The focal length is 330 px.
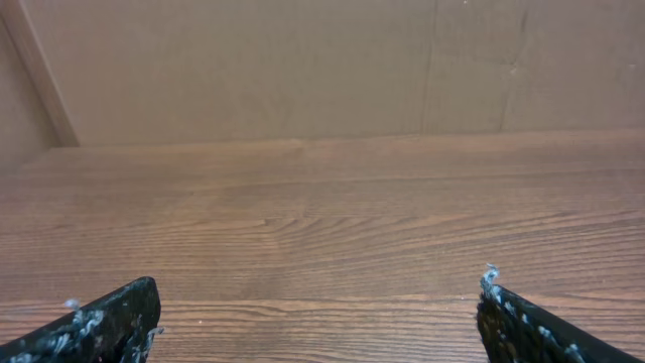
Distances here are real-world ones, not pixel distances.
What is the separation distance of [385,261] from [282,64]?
0.389 m

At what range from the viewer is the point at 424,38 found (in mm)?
537

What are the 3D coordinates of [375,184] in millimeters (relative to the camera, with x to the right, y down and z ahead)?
(74, 3, 470)

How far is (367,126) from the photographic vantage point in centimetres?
61.5

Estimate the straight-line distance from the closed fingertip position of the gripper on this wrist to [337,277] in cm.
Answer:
23.5

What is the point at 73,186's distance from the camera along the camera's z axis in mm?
512

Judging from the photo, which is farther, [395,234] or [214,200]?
[214,200]

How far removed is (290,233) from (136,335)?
0.988 feet

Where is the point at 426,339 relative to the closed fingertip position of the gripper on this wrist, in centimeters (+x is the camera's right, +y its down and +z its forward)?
(8.3, 9.2, 16.5)

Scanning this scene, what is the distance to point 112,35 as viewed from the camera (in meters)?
0.548

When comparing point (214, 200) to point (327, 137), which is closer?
point (214, 200)

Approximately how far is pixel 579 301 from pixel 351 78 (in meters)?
0.443

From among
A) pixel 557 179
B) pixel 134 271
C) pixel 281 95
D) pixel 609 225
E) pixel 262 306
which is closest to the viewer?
pixel 262 306

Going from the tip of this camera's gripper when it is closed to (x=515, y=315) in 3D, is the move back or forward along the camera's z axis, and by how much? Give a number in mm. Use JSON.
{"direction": "back", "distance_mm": 17}

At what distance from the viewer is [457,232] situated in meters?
0.370

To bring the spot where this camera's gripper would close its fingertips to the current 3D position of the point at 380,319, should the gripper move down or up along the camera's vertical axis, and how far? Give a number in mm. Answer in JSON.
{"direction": "down", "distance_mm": 83}

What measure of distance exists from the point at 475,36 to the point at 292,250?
45.6 centimetres

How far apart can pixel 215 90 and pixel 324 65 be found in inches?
7.92

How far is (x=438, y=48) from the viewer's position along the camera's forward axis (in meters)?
0.544

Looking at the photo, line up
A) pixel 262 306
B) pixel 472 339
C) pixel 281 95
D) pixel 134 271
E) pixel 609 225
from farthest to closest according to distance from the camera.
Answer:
pixel 281 95 > pixel 609 225 > pixel 134 271 > pixel 262 306 > pixel 472 339

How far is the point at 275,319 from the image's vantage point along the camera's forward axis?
0.284 metres

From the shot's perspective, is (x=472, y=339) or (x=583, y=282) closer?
(x=472, y=339)

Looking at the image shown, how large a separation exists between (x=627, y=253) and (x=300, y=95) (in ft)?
1.612

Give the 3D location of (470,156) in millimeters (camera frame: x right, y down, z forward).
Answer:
(236, -41, 527)

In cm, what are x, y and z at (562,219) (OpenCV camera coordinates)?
(27.9, 4.4, 37.9)

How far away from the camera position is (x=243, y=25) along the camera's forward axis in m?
0.535

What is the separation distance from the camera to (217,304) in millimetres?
302
